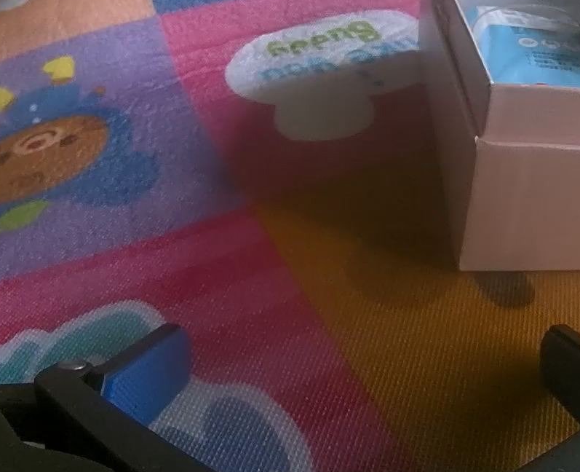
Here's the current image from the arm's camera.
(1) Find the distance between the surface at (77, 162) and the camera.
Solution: About 245 mm from the camera.
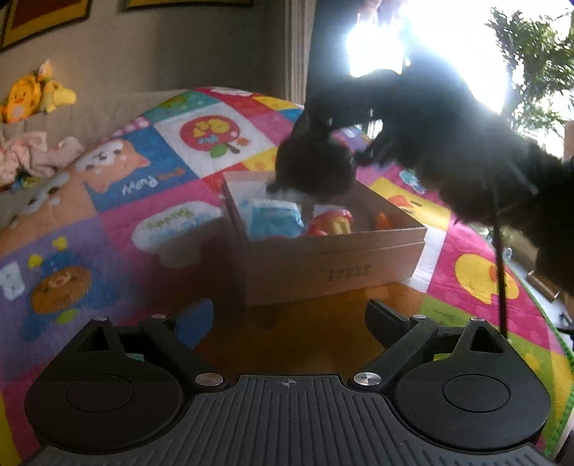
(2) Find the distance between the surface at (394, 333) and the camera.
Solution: About 107 mm from the camera.
